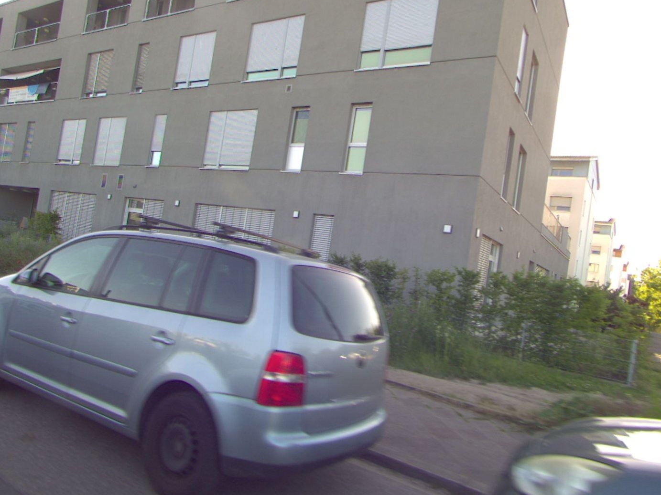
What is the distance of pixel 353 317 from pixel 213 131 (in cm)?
1892

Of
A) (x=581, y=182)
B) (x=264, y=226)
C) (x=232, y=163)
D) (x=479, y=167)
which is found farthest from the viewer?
(x=581, y=182)

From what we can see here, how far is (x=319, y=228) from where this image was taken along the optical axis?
1710cm

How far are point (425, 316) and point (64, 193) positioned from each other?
975 inches

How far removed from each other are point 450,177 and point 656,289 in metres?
35.5

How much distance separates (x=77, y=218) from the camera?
25.7 meters

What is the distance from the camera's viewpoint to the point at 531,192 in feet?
67.5

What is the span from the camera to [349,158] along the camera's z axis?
55.9 ft

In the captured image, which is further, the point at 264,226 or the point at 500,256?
the point at 264,226

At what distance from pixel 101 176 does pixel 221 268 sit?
24.4m

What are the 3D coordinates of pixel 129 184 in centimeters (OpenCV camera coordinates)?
(-976, -296, 2338)

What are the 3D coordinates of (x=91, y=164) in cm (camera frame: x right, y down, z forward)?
(-1258, -421, 2540)

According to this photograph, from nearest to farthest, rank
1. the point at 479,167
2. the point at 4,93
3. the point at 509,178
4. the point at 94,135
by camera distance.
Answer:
the point at 479,167, the point at 509,178, the point at 94,135, the point at 4,93

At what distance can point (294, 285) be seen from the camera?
2.95 meters

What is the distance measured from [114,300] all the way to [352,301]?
5.89 feet

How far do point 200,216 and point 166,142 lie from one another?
4.34m

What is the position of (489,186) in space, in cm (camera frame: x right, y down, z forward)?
(511, -188, 1504)

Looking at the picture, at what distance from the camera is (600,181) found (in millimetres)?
50106

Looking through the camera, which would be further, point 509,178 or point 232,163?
point 232,163

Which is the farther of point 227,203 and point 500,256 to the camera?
point 227,203

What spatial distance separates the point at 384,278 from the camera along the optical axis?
12.3 meters

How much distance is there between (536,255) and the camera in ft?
76.5

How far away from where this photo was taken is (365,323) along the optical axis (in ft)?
11.4
